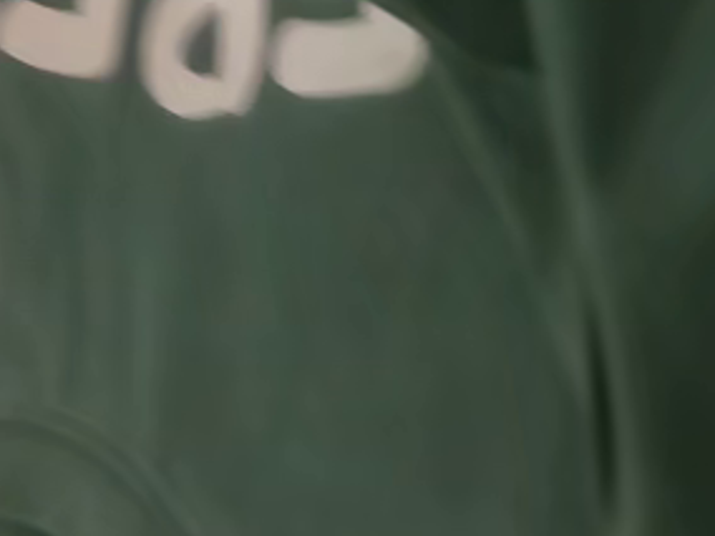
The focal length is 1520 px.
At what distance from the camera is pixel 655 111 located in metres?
0.205

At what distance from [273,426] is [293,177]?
0.047 meters

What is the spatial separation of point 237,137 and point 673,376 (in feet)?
0.399

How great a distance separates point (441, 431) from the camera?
10.19 inches

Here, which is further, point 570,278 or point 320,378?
point 320,378

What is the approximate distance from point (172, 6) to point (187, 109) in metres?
0.022

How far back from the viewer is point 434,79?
0.267m

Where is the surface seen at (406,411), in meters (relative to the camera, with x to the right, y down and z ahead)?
(0.008, 0.025, 0.264)

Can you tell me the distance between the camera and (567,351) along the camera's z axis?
243 mm

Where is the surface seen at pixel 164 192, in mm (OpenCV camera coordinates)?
(-38, -15, 310)

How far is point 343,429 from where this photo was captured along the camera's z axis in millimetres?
273

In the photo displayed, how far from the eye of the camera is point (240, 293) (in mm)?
293

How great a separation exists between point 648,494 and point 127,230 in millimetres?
143

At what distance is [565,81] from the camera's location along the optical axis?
0.204 metres

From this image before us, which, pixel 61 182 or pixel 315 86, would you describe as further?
pixel 61 182

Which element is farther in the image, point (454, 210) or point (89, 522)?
point (89, 522)

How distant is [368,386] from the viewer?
27.0 cm

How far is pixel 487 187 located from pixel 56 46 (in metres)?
0.120

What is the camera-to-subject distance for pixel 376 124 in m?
0.275

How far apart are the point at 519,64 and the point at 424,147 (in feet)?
0.101

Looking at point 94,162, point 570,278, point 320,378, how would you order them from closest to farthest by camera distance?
point 570,278, point 320,378, point 94,162

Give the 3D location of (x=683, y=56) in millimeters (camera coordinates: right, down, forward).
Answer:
(45, -29, 207)

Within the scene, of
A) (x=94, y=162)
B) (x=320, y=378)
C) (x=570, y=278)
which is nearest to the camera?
(x=570, y=278)
